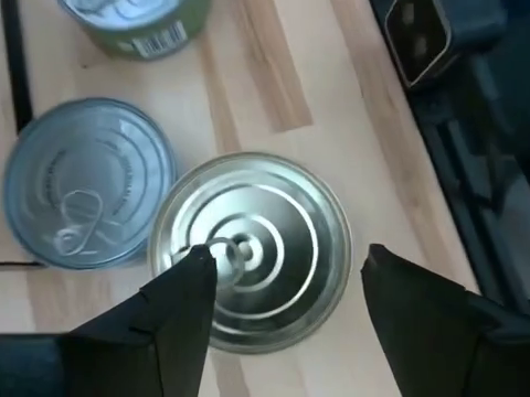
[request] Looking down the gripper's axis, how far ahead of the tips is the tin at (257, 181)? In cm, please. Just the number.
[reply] 5.3
